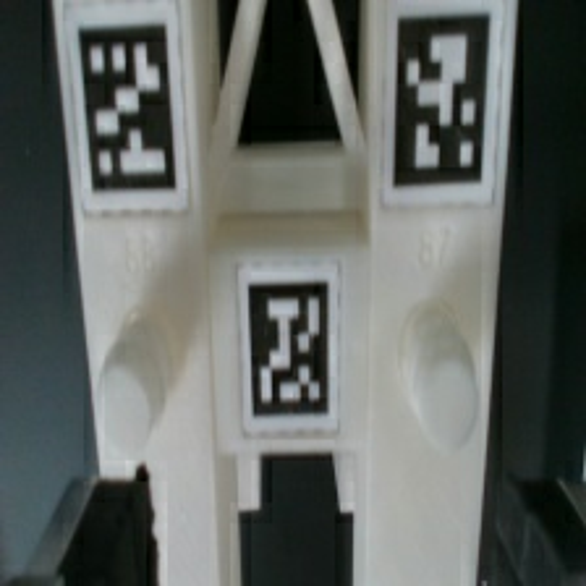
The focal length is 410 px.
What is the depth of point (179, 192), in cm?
9.2
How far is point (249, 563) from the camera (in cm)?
23.7
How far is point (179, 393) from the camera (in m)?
0.100
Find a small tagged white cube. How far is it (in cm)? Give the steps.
Position in the image: (289, 315)
Opposite edges: (241, 347), (338, 347)
Span in pixels = 338 - 241 = 97 px
Actual span: about 2.3 cm
Depth = focal length * actual span / span in pixels = 410 * 2.3 / 97 = 9.7 cm
